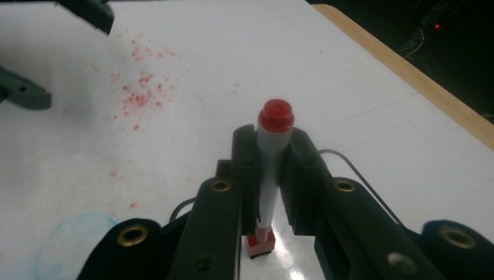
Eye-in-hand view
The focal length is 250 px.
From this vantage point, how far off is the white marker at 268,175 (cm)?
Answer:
It's about 9.8 cm away.
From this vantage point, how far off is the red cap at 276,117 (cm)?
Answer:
It's about 8.3 cm away.
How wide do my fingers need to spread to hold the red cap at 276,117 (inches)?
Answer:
Just about 0.4 in.
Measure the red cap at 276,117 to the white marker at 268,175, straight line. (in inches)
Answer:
That's roughly 1.0 in.
